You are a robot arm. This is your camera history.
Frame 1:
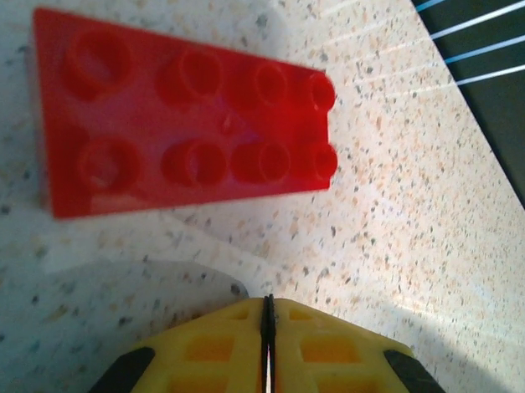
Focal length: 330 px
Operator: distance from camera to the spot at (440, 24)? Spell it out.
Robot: Sixteen centimetres
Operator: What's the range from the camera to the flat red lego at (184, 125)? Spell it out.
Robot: Six centimetres
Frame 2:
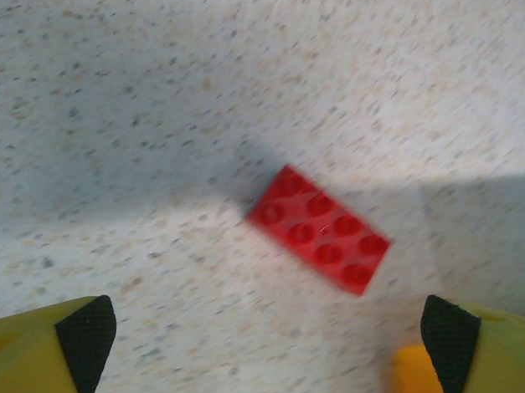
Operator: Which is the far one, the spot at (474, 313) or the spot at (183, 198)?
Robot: The spot at (183, 198)
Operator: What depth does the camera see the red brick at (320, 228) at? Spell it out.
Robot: Fifteen centimetres
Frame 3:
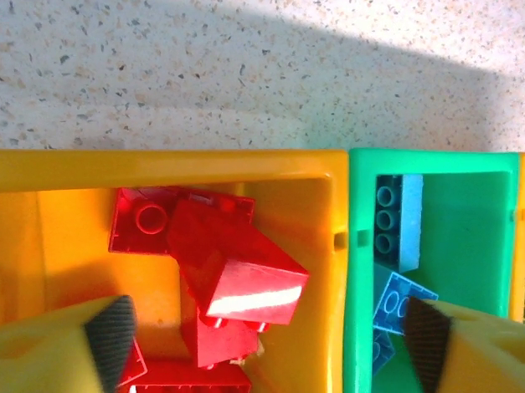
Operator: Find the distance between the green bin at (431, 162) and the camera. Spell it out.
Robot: Fourteen centimetres
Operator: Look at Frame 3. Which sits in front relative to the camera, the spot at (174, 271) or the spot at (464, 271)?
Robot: The spot at (174, 271)
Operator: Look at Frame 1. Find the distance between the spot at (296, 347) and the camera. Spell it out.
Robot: Six centimetres
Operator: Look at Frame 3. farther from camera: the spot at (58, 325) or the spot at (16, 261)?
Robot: The spot at (16, 261)
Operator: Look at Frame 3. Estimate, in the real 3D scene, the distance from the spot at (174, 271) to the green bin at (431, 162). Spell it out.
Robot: Thirteen centimetres
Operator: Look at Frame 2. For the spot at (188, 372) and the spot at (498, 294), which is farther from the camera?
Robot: The spot at (498, 294)
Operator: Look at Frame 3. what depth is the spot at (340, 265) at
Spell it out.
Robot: Twelve centimetres
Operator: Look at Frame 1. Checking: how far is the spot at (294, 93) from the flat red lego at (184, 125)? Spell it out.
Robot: Three centimetres
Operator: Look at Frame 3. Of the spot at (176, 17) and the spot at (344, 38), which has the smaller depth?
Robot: The spot at (176, 17)
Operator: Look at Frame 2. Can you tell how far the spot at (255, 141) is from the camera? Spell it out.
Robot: Seventeen centimetres
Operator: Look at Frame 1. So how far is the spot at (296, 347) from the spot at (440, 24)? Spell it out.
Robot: Seventeen centimetres
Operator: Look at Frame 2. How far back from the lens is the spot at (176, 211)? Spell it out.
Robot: Sixteen centimetres
